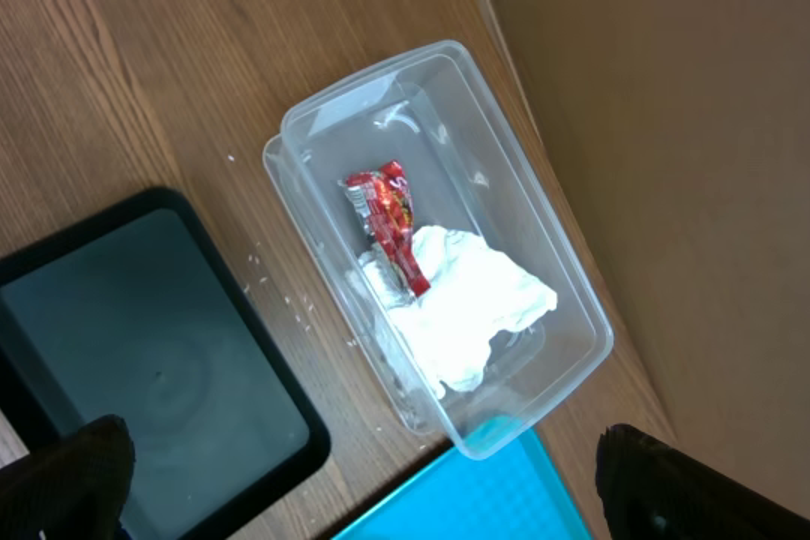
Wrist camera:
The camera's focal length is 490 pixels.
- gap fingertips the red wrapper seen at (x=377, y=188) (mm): 392
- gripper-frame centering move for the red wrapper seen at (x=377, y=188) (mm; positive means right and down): [8, 64]
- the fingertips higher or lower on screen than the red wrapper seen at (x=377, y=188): lower
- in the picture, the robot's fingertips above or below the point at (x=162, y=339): below
